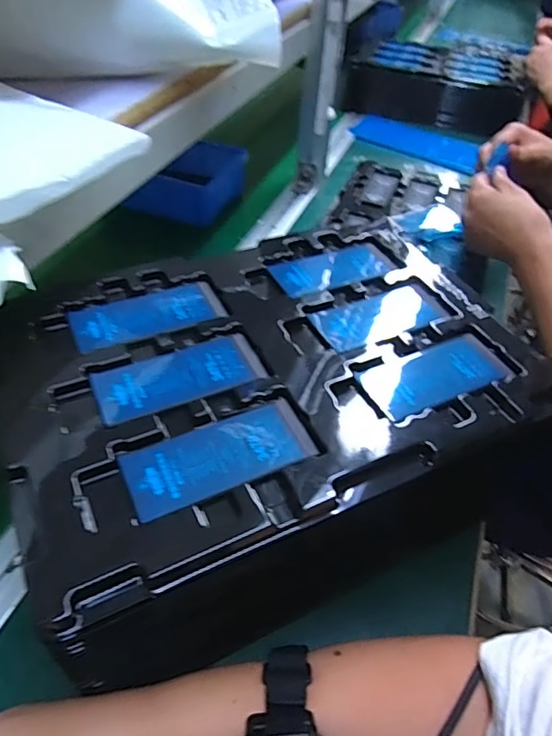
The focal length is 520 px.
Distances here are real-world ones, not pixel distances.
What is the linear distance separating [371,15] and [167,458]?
161.3 cm

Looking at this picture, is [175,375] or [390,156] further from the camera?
[390,156]

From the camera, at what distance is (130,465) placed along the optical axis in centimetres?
27.2

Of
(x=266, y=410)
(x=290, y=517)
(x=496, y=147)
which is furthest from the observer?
(x=496, y=147)

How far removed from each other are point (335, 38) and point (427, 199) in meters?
0.26

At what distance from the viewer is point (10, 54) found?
384 mm

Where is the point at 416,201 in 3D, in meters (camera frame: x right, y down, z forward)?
(0.215, -0.256, 0.801)

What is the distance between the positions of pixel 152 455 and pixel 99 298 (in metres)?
0.14

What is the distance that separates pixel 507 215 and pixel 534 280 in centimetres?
7.4

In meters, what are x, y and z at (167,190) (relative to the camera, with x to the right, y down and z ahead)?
(-0.142, -0.232, 0.681)

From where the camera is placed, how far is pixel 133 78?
419mm

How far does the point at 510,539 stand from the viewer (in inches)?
30.98

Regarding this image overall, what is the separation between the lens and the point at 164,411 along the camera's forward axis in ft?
0.97

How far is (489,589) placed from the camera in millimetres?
1102

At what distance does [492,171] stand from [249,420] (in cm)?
47.9

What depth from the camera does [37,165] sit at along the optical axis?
282 millimetres

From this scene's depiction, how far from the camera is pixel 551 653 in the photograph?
0.953 ft

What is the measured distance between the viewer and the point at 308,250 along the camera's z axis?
1.396ft

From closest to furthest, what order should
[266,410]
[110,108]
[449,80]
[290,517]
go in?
[290,517] → [266,410] → [110,108] → [449,80]

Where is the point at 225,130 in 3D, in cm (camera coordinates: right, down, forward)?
(-12.1, -57.0, 125.6)

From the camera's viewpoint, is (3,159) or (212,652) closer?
(3,159)

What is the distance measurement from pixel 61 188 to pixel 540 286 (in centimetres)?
45.4
